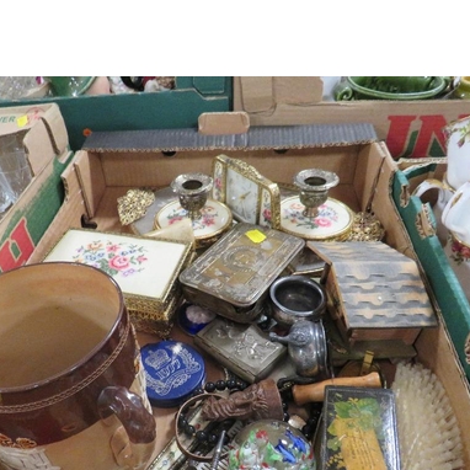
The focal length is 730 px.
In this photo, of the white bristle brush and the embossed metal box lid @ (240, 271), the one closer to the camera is the white bristle brush.
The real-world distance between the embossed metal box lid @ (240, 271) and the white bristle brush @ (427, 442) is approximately 226 mm.
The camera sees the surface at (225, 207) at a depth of 796 mm.
